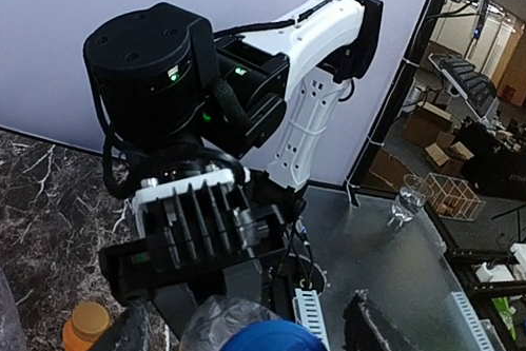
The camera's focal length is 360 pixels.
To pass between the orange bottle at (x=88, y=323) and the blue cap at (x=270, y=348) without going around either, which side of the orange bottle at (x=88, y=323) should the fingers skim past, left or right? Format: JSON Answer: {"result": "right"}
Suppose a gust pushed the blue cap at (x=270, y=348) rightward in the camera's view. Would that bring it nearer to the orange bottle at (x=88, y=323) side to side? Format: JSON Answer: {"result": "no"}
